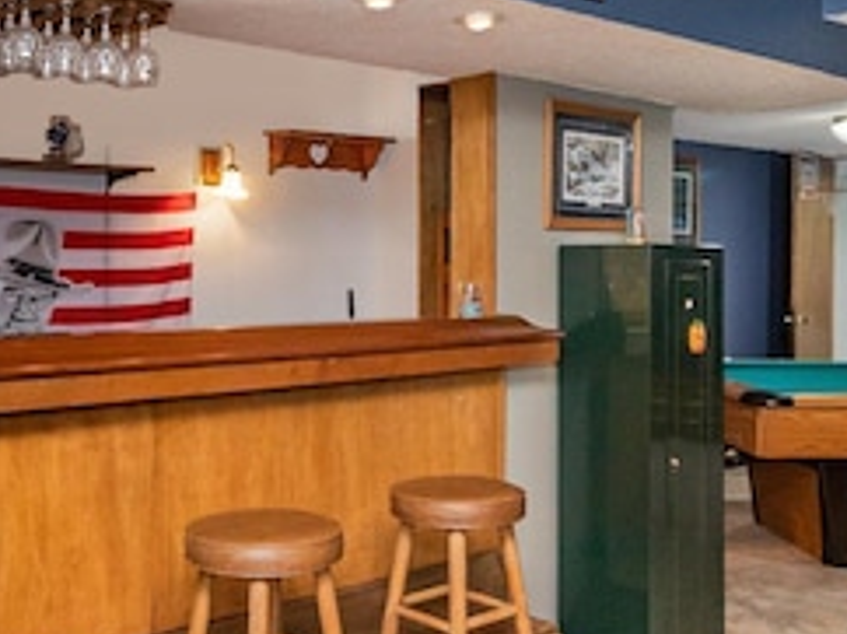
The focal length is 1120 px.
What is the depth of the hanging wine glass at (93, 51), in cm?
247.0
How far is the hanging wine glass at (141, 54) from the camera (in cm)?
249.0
